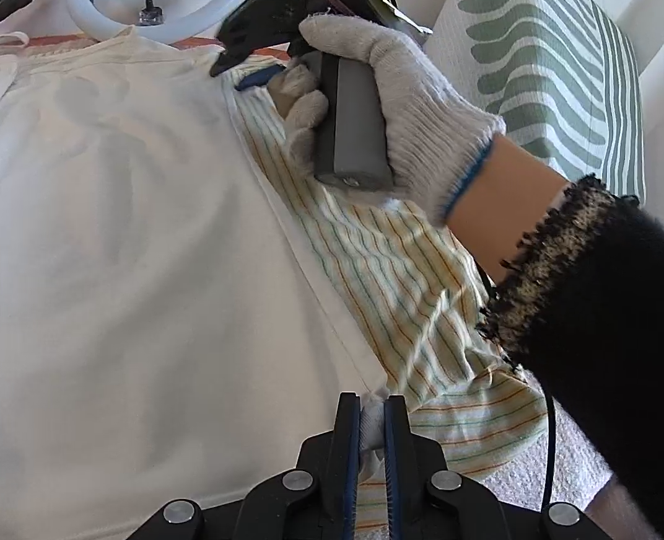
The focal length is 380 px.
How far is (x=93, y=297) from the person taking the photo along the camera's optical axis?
0.471 ft

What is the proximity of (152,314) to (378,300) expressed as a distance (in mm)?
114

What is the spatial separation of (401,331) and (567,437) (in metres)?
0.14

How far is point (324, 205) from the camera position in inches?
9.61

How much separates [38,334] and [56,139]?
13.9 centimetres

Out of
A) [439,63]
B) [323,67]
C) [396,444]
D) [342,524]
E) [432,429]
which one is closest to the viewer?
[342,524]

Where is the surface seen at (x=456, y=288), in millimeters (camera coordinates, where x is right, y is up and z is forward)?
(76, -10, 225)

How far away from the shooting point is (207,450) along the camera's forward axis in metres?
0.12

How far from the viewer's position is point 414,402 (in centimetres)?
16.7

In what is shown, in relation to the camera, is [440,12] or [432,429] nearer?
[432,429]

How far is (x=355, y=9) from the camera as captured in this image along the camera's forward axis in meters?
0.18

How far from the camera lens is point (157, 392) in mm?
131

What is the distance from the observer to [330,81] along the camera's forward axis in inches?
7.44

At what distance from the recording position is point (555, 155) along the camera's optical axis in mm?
423

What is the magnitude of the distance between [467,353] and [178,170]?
195mm

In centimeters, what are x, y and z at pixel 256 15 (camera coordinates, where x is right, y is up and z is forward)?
(-5.1, 16.2, 20.3)

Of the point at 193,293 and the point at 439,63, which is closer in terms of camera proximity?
the point at 193,293
